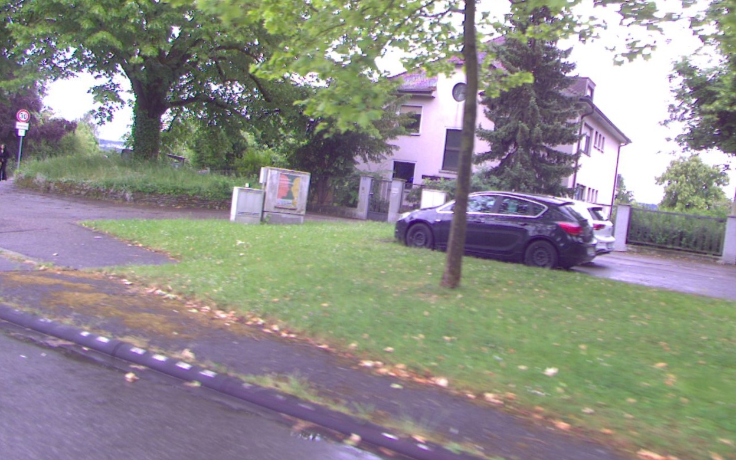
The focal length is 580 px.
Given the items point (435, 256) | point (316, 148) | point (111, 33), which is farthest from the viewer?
point (316, 148)

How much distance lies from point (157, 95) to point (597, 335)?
23.0m

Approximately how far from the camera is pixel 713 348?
581cm

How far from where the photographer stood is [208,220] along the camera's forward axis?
1467 centimetres

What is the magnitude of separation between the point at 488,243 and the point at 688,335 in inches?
212

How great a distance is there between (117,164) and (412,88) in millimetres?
15181

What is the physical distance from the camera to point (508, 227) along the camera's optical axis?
1104 cm

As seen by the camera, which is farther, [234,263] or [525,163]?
[525,163]

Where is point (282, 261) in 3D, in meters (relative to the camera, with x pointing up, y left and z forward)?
(-0.48, 1.33, 9.53)

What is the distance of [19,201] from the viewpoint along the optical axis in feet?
56.0

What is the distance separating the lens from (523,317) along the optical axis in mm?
6659

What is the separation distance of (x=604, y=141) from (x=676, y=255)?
15812mm

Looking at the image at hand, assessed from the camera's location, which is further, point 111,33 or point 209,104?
point 209,104

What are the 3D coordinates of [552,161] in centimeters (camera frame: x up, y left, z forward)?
(279, -775, 2368)

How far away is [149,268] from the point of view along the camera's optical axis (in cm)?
868

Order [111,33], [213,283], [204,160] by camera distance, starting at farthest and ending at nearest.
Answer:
[204,160]
[111,33]
[213,283]

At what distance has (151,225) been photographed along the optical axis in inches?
513

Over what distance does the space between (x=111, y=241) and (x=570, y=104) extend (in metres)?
18.5

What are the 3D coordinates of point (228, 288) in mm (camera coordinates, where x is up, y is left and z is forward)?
(-682, 1663, 7389)

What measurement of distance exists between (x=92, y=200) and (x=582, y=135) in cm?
2108

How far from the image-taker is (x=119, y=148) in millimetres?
25943

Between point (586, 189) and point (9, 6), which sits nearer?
point (9, 6)

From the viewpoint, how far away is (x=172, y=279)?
7.87 metres
